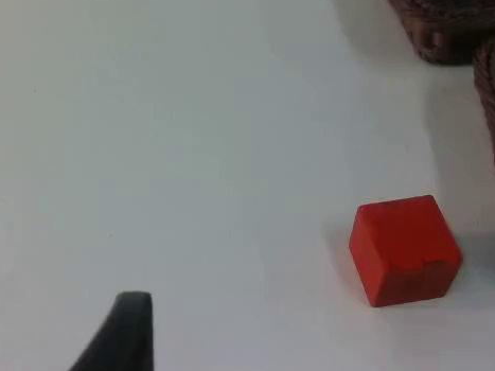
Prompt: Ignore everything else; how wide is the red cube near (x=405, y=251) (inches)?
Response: 2.5 in.

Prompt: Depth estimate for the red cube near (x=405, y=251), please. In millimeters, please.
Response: 390 mm.

